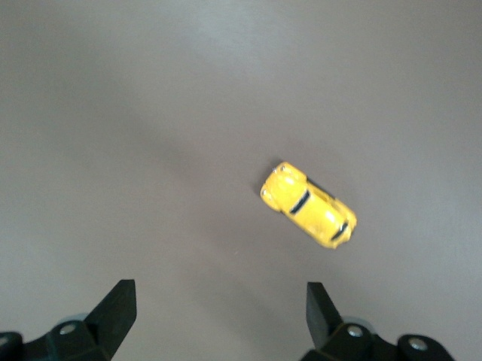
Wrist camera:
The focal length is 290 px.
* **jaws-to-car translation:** 75 millimetres to the right; 24 millimetres up; 120 millimetres forward.
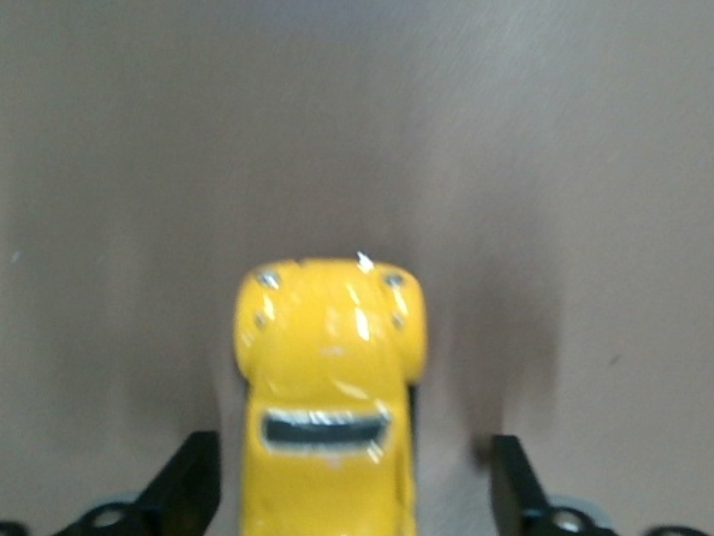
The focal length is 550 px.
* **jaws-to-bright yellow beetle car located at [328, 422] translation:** 4 millimetres to the left; 30 millimetres up; 45 millimetres back.
